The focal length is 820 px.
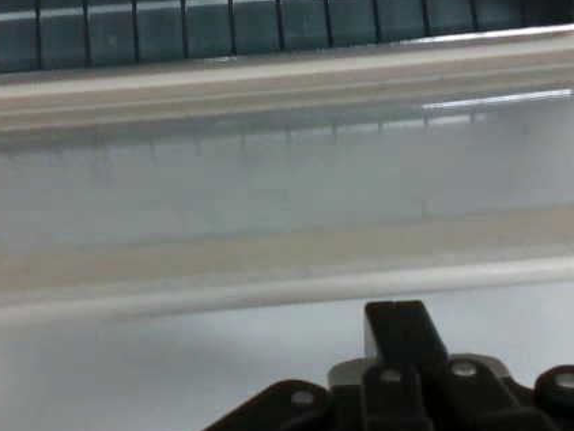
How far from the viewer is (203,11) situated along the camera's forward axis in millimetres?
443

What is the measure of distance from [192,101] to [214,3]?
0.063 metres

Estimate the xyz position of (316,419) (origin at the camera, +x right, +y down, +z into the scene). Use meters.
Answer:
(0.005, 0.034, 0.134)

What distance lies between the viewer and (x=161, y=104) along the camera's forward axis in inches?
16.32

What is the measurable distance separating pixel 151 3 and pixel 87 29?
0.119ft

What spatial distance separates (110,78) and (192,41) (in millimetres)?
51

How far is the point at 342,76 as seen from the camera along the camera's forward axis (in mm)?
418

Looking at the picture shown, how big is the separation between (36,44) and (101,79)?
0.159 feet

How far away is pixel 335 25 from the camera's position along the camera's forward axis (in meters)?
0.443

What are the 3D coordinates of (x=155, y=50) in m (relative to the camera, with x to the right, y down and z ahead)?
(-0.069, -0.087, 0.437)

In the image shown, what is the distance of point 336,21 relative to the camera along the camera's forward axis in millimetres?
443

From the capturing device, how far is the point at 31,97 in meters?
0.414

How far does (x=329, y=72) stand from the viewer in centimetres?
41.7

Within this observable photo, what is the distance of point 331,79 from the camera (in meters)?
0.418

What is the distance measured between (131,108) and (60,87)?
36 mm

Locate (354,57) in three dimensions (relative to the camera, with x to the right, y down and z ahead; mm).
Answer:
(34, -79, 417)

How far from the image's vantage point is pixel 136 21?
1.446 ft
